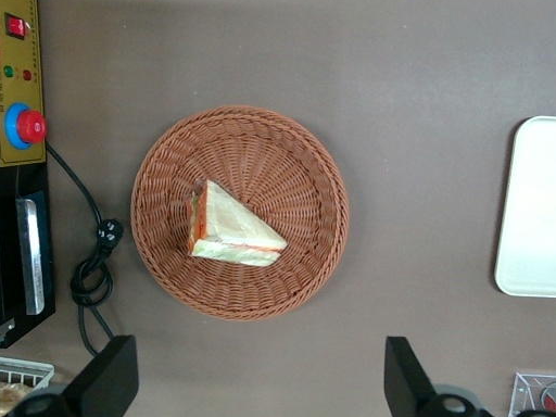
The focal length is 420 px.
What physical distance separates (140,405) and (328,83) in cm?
58.3

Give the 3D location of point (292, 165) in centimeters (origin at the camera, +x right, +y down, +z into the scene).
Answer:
(2.1, -6.0, 58.8)

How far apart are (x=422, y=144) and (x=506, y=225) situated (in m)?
0.174

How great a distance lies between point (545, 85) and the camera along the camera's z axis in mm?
566

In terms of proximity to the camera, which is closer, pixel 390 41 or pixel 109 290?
pixel 390 41

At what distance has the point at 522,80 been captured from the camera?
1.860 ft

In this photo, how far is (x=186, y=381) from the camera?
0.677m

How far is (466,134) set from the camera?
1.917ft

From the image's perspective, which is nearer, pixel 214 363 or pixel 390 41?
pixel 390 41

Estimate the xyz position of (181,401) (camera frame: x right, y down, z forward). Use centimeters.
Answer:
(-15.4, 31.0, 68.3)

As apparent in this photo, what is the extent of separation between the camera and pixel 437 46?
0.565 metres

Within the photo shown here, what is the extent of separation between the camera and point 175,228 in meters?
0.615

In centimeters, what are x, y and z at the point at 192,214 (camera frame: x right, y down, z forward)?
(-11.1, 0.8, 55.6)

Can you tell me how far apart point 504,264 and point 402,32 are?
36.9 cm

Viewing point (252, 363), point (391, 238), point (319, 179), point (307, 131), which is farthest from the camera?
point (252, 363)

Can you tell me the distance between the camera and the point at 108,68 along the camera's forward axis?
592 mm

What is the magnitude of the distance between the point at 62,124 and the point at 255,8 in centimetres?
31.8

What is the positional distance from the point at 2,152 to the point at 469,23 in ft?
2.033

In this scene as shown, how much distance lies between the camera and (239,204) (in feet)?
1.902

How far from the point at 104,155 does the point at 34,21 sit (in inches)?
7.54

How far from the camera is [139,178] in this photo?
0.561 meters

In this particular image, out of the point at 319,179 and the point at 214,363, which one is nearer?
the point at 319,179

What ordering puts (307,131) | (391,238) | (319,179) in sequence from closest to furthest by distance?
(307,131)
(319,179)
(391,238)
